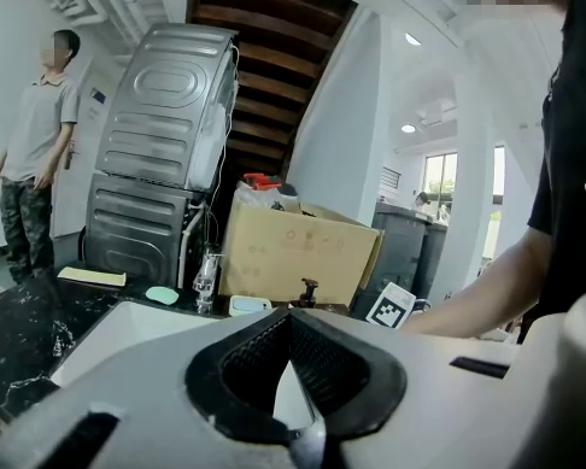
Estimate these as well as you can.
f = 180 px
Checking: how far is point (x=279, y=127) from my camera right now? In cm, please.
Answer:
189.5 centimeters or so.
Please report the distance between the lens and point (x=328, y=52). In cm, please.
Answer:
It's roughly 106.8 centimeters from the lens.
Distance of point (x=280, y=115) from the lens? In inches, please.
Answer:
Roughly 66.2 inches.
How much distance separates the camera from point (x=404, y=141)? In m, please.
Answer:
Its depth is about 3.726 meters.
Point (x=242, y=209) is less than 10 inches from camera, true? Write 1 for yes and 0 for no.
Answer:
0
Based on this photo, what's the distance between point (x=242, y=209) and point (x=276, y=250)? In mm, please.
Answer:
It comes to 166 millimeters.
